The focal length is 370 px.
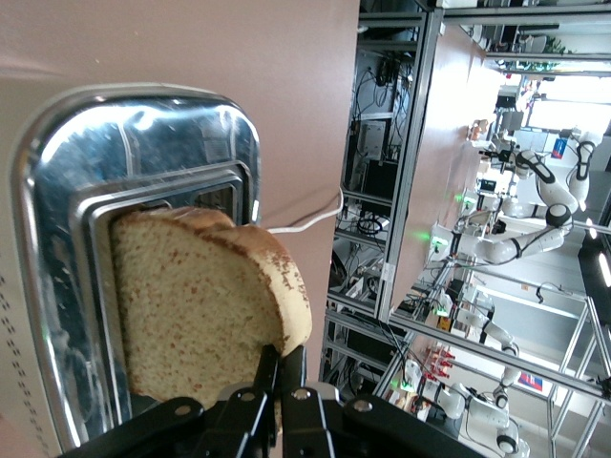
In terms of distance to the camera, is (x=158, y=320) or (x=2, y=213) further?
(x=158, y=320)

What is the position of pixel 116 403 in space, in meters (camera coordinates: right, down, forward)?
(-0.103, 0.093, 0.197)

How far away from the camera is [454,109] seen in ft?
5.39

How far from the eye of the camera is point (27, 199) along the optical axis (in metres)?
0.14

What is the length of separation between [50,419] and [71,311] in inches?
2.39

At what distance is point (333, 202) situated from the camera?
80.7 centimetres

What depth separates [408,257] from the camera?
1587 millimetres

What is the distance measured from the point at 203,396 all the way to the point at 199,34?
0.38 m

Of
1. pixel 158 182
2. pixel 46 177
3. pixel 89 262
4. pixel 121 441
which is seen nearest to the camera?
pixel 121 441

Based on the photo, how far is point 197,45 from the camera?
0.40 metres

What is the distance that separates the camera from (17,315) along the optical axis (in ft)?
0.54

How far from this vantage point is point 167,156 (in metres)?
0.19

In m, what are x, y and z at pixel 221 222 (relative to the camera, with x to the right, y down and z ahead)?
(-0.039, -0.004, 0.170)

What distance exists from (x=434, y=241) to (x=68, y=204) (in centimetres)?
198.6

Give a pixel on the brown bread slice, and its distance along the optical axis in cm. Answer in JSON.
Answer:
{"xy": [201, 305], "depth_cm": 16.7}

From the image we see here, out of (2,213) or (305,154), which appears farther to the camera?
(305,154)

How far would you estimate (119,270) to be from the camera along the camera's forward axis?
0.19m

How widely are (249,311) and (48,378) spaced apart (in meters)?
0.10
